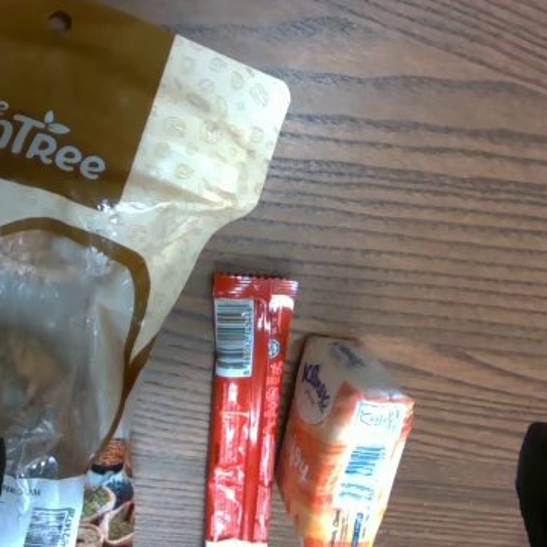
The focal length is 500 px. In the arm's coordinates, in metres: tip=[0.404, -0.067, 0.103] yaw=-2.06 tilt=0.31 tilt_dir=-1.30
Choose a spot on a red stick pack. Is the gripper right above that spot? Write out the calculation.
Red stick pack: at (251, 298)
Going straight down, the gripper lands at: (190, 293)
Offset right in the picture ≈ 0.023 m
Offset up in the picture ≈ -0.001 m
Picture right, in the arm's axes = (cos(yaw), sin(yaw)) = (cos(-2.06), sin(-2.06)) = (-0.470, -0.883)
Picture up, in the arm's axes = (-sin(yaw), cos(yaw)) = (0.883, -0.470)
Move = offset right · picture right + offset up · picture up = 0.023 · (-0.470, -0.883) + (-0.001) · (0.883, -0.470) = (-0.012, -0.020) m
Goal = tip + move = (0.404, -0.067) + (-0.012, -0.020) = (0.392, -0.087) m
Length of the move = √((-0.012)² + (-0.020)²) = 0.023 m
Lined up (within 0.02 m)? 0.023 ≥ 0.02, so no
